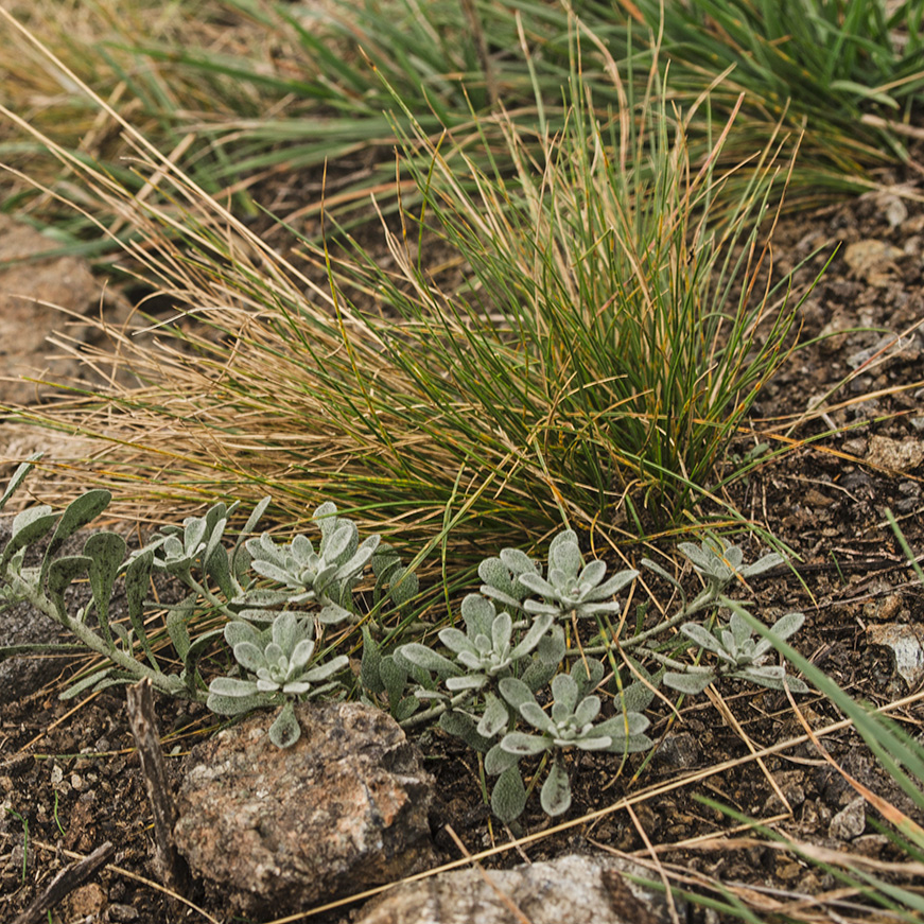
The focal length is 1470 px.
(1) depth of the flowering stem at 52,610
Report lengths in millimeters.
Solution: Around 291 millimeters
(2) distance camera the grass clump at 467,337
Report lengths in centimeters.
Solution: Around 31.3 centimeters
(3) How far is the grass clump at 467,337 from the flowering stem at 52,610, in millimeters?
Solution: Around 104 millimeters
